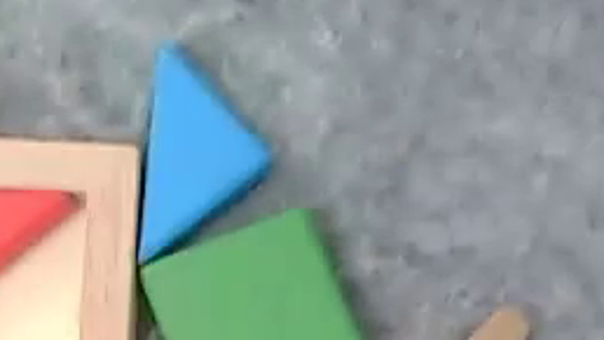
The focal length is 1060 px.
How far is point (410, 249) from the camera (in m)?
0.226
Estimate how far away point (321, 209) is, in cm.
22.5
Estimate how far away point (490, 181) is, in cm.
23.1
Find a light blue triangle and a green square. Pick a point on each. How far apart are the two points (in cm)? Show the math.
Light blue triangle: at (204, 160), depth ~ 21.7 cm
Green square: at (251, 306), depth ~ 21.2 cm
Difference across the image ~ 3.1 cm
Depth difference = 21.7 - 21.2 = 0.5 cm
Total distance = sqrt(difference across the image**2 + depth difference**2) = sqrt(3.1**2 + 0.5**2) = 3.1 cm
